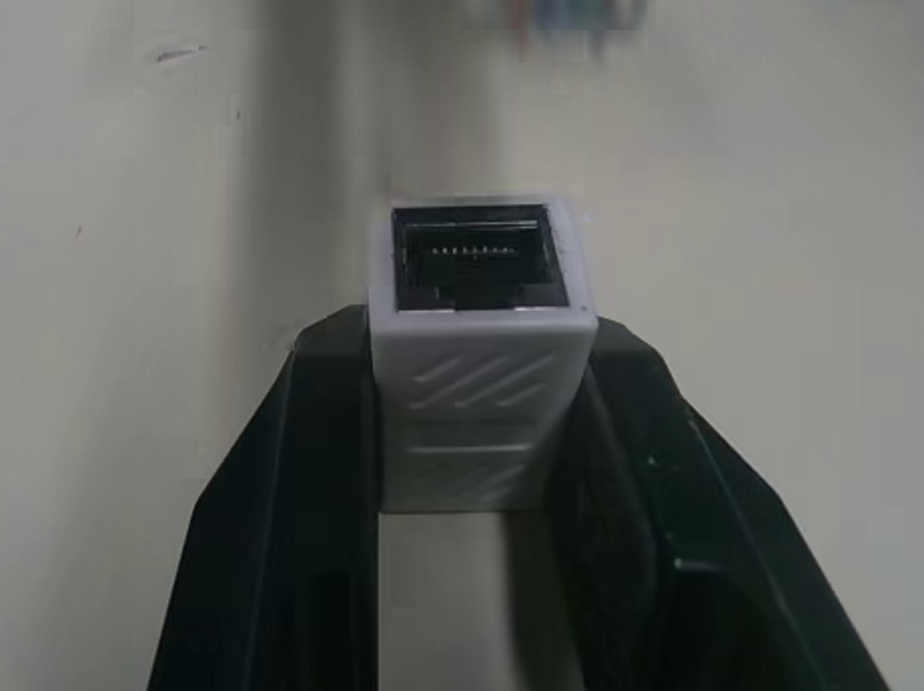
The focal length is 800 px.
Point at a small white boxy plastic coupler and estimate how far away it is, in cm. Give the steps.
Location: (480, 321)
Edge pixels: (374, 356), (590, 352)
Size in pixels = √((590 − 374)² + (356 − 352)²) = 216 px
Physical size ≈ 2.0 cm
Depth = focal length × physical size / size in pixels = 800 × 2.0 / 216 = 7.4 cm
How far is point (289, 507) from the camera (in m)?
0.064
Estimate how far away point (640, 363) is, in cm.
8.0
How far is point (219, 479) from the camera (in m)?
0.067
